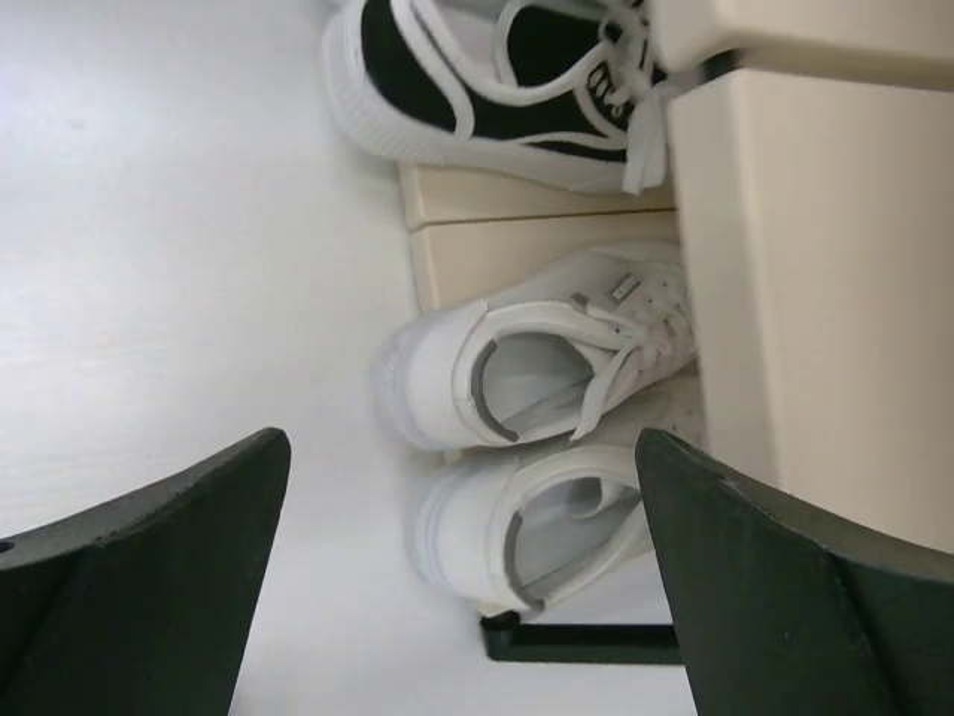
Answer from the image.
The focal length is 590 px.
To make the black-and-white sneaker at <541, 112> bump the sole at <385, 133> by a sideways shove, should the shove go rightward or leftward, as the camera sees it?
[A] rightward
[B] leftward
B
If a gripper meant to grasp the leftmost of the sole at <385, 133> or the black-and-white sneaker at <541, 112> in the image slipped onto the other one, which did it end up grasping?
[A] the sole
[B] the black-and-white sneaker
B
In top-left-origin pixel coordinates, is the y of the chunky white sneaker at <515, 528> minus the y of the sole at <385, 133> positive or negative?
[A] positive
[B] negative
A
